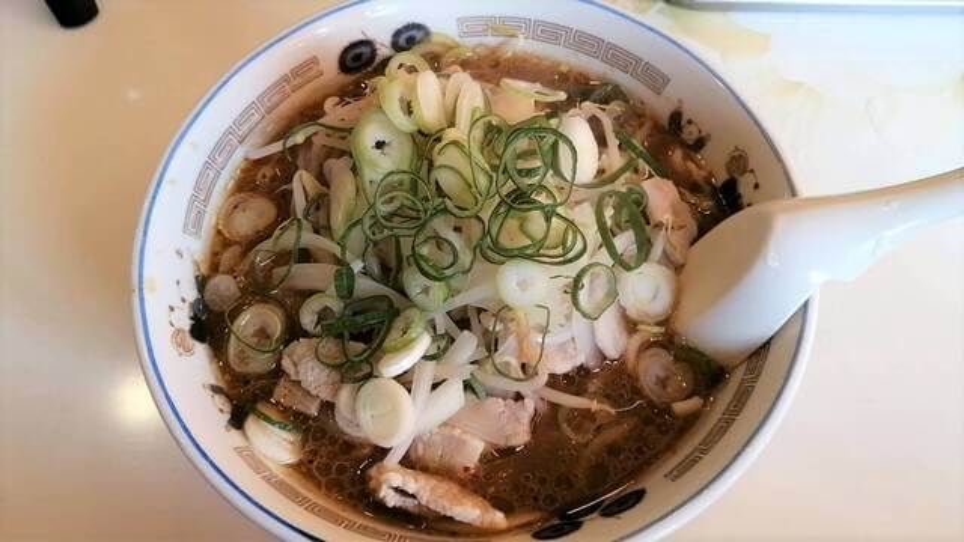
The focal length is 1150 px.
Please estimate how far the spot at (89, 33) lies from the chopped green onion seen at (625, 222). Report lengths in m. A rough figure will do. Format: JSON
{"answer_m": 0.23}

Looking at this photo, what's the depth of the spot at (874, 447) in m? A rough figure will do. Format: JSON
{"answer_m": 0.38}

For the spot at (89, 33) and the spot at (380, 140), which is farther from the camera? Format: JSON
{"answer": "spot at (89, 33)"}

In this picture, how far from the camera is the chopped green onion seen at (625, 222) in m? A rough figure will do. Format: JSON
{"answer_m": 0.36}

